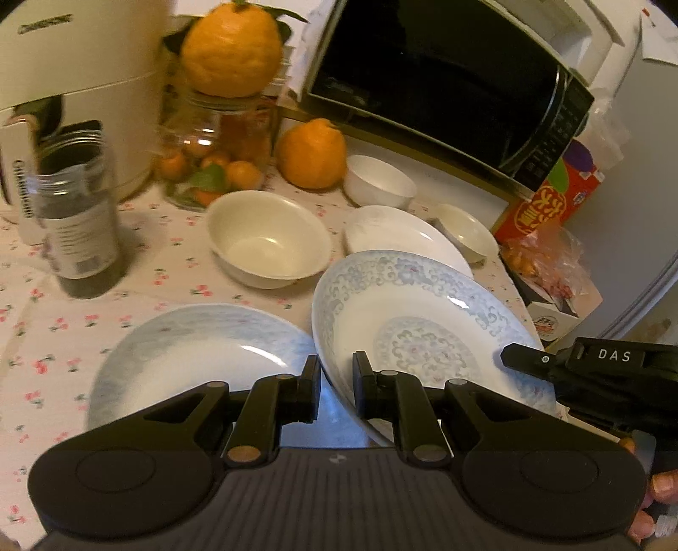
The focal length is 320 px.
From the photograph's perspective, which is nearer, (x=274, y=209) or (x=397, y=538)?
(x=397, y=538)

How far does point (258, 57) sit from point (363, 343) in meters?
0.243

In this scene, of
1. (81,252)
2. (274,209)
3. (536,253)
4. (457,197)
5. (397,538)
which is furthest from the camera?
(536,253)

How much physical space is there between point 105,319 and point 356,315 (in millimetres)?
193

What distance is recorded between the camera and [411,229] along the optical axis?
0.410 metres

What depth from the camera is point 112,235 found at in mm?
191

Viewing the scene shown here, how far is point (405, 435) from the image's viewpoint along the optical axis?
0.218ft

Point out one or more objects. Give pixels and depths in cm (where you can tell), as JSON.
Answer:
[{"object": "white plate", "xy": [403, 237], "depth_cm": 40.7}, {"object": "patterned plate", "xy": [424, 322], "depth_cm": 22.0}, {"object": "tabletop", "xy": [64, 322]}, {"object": "cream bowl", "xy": [267, 237], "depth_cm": 31.1}, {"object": "microwave", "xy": [445, 81], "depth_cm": 34.9}]

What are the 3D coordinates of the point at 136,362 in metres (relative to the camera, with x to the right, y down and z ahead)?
(-0.137, 0.051, 0.181)

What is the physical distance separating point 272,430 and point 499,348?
0.202 m

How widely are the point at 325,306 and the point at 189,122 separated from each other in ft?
0.800

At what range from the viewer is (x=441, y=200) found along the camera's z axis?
552 millimetres

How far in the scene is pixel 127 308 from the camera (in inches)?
8.32

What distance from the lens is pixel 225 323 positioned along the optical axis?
0.217 m

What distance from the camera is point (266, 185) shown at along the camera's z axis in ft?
1.256

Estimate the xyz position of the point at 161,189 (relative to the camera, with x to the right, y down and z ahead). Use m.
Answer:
(-0.200, -0.112, 0.308)

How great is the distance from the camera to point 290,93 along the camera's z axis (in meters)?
0.472

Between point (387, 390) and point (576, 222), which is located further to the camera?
point (576, 222)
